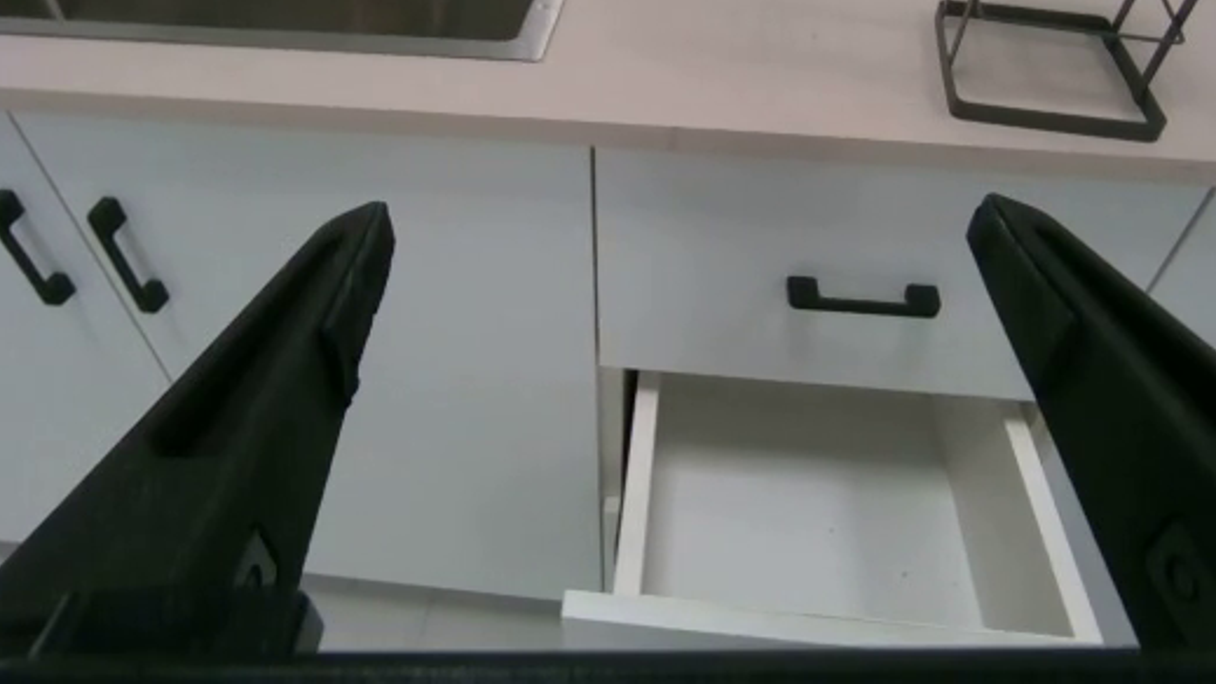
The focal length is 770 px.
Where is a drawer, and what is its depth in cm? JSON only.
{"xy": [839, 521], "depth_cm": 70.4}
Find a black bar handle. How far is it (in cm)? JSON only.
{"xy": [106, 216], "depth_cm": 53.5}
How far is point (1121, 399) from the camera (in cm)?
9.4
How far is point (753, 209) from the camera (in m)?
0.490
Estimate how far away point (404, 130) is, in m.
0.453
